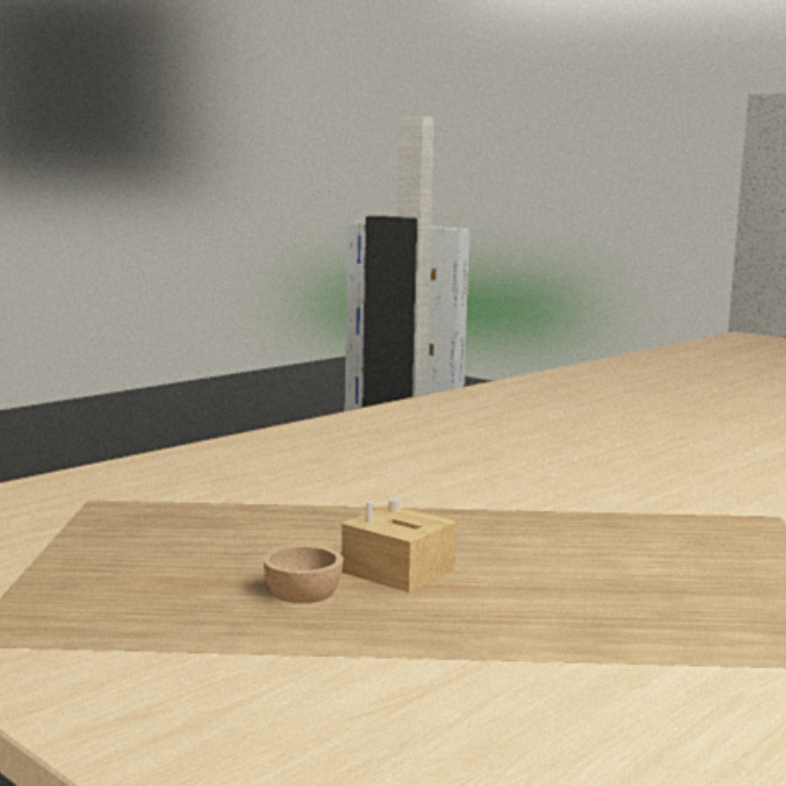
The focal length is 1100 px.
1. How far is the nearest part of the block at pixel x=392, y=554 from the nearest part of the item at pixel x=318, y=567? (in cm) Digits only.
2
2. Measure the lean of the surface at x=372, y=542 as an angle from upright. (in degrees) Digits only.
0
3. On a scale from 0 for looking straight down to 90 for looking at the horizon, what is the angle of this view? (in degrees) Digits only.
78
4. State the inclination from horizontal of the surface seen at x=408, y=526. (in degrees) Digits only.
1
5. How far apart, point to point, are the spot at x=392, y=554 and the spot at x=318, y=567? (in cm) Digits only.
6
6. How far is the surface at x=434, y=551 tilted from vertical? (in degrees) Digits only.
0
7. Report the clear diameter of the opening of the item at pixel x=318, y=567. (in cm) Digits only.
5
